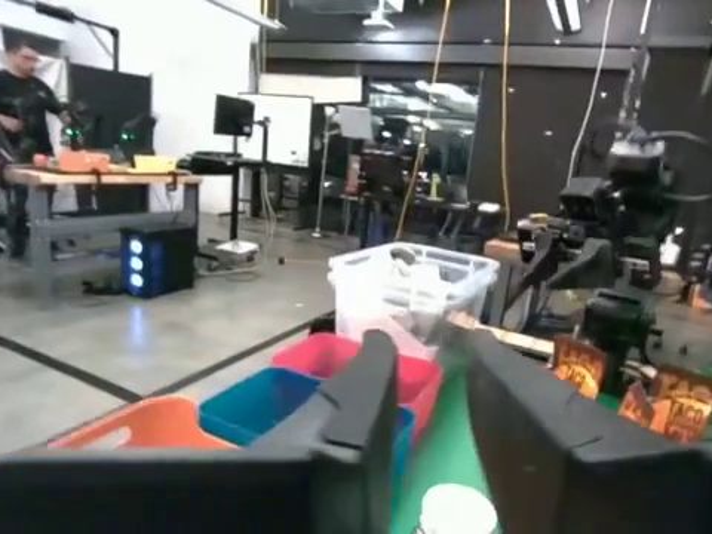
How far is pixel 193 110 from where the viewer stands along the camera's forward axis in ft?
16.629

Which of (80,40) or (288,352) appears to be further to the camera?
(80,40)

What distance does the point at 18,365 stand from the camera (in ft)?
7.627

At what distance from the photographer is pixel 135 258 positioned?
3328 millimetres

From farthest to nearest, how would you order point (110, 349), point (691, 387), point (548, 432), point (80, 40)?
point (80, 40) > point (110, 349) > point (691, 387) > point (548, 432)

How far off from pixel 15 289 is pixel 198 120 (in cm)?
255.0

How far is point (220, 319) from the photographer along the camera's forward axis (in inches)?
122.46

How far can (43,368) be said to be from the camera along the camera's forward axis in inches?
91.62

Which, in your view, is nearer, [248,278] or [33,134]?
[33,134]

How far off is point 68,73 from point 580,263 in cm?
425.4

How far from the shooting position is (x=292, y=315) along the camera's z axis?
3327 millimetres

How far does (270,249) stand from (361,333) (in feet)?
14.540

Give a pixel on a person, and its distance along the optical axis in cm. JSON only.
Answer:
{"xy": [14, 104], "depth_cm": 316.9}

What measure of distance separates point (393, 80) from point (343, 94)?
0.562 m

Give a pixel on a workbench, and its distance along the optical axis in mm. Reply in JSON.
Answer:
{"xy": [85, 184], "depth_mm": 3019}

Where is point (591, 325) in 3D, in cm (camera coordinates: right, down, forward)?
(35.2, 8.8, 69.6)

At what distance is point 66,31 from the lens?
3977 millimetres

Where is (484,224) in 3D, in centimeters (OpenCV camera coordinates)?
(105.5, -34.5, 389.1)

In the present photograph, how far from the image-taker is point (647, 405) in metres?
0.418
